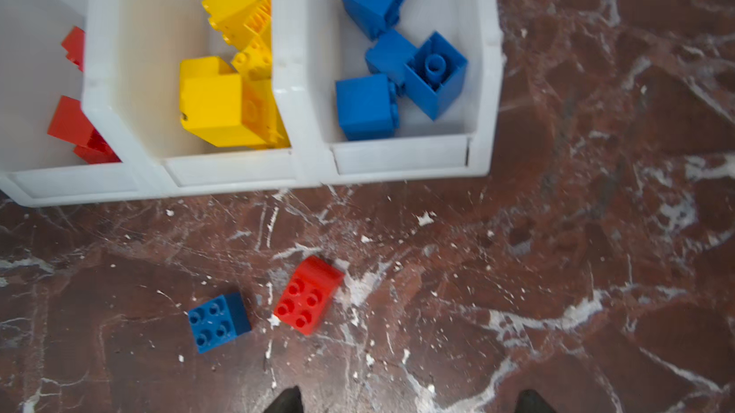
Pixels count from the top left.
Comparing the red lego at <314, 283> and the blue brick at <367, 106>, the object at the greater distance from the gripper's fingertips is the blue brick.
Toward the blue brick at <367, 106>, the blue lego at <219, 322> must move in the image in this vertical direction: up.
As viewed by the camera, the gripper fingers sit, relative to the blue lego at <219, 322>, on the right.
